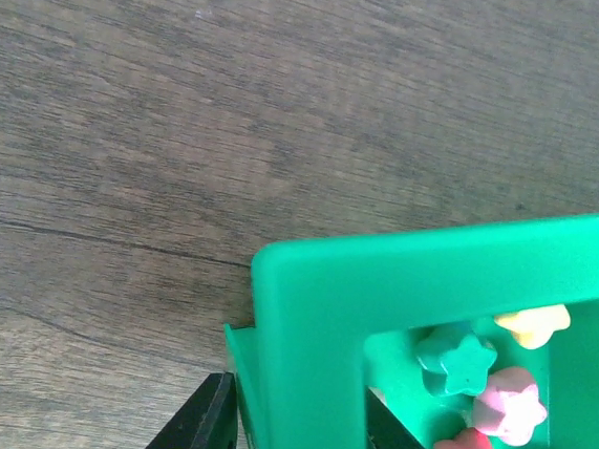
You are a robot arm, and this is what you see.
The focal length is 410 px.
How long is a straight line from the fingertips to the green plastic bin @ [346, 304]?
0.044m
